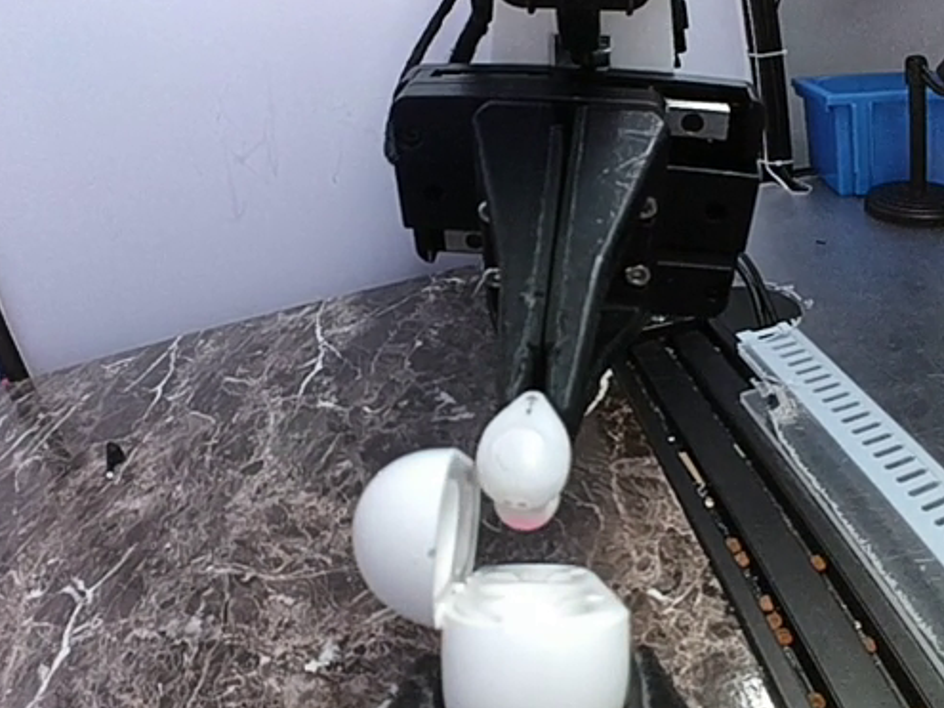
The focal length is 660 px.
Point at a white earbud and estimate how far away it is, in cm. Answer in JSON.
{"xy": [525, 453], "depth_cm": 10.5}
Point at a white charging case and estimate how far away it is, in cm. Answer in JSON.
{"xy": [533, 632], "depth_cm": 6.7}
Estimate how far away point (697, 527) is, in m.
0.281
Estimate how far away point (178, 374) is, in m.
0.551
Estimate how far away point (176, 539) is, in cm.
33.5
